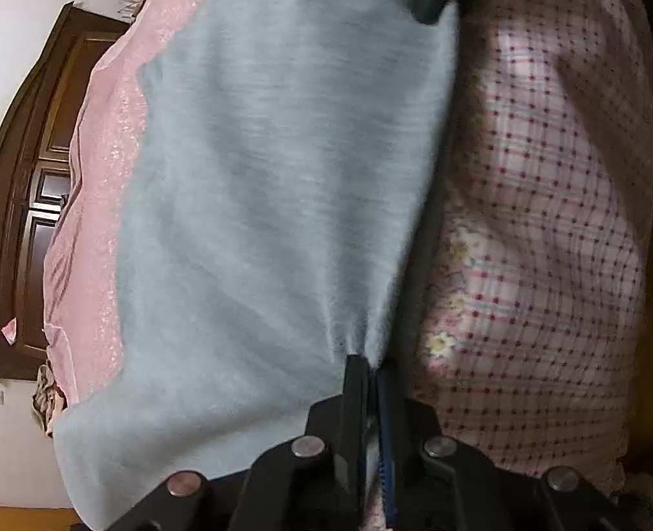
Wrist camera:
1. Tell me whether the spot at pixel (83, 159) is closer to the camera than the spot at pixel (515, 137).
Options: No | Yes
No
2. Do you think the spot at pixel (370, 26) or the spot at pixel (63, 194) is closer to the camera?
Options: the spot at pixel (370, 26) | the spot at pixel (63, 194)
the spot at pixel (370, 26)
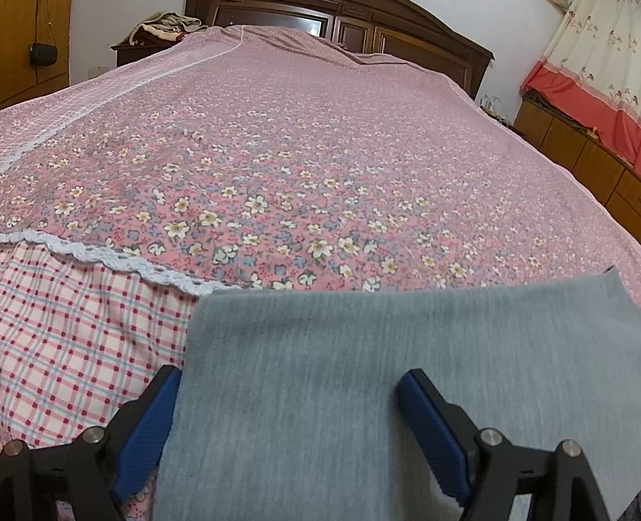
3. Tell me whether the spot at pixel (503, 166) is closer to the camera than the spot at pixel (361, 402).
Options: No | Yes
No
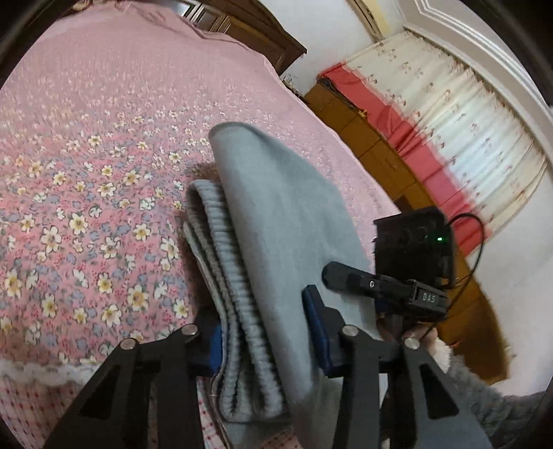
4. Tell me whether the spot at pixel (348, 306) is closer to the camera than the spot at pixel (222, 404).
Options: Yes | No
No
